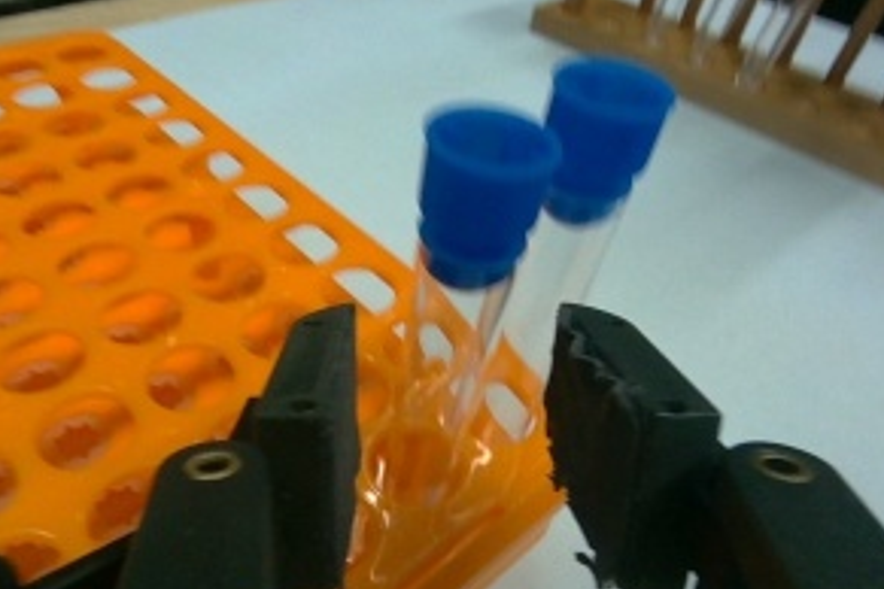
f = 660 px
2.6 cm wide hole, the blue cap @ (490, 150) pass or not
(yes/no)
yes
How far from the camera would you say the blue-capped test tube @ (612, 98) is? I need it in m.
approximately 0.09 m
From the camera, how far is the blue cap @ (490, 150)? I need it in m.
approximately 0.08 m
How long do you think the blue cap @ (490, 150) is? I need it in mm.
approximately 22 mm
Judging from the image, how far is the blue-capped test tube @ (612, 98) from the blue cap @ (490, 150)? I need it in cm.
approximately 2 cm
